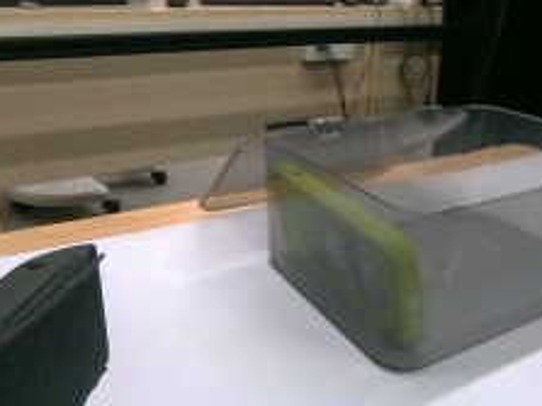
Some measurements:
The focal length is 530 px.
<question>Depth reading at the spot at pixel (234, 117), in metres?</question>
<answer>1.6</answer>
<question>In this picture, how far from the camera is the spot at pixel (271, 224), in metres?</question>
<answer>0.4</answer>
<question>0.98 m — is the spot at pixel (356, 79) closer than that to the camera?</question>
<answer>No.</answer>
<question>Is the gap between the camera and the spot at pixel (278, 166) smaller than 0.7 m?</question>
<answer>Yes.</answer>
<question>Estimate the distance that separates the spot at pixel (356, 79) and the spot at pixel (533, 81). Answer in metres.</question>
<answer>0.5</answer>
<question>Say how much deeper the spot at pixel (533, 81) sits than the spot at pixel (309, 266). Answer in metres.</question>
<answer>1.2</answer>
